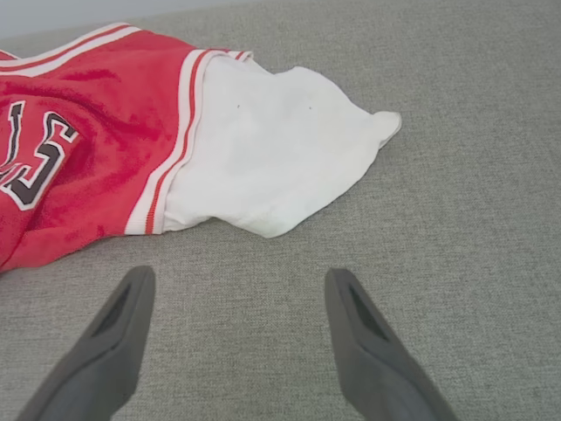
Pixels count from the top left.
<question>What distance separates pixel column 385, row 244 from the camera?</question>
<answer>21.4 centimeters.</answer>
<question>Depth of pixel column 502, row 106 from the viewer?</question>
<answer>26.7 centimeters.</answer>
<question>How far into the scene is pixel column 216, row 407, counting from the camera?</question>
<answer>17.9 centimeters.</answer>
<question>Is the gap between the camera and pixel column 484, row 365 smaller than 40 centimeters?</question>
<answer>Yes.</answer>
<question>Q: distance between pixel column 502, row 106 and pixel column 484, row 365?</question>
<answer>15.5 centimeters.</answer>
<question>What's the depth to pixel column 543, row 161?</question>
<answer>24.4 centimeters.</answer>
